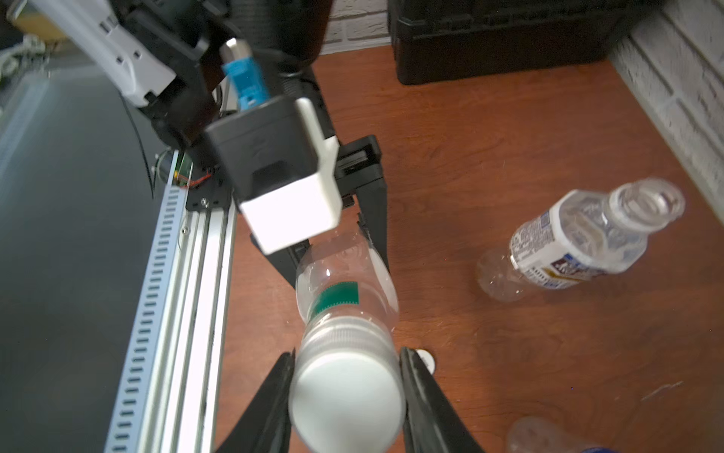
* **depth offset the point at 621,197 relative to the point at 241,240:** -0.228 m.
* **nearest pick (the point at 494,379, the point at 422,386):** The point at 422,386.
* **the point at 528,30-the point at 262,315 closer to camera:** The point at 262,315.
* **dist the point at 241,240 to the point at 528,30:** 0.551 m.
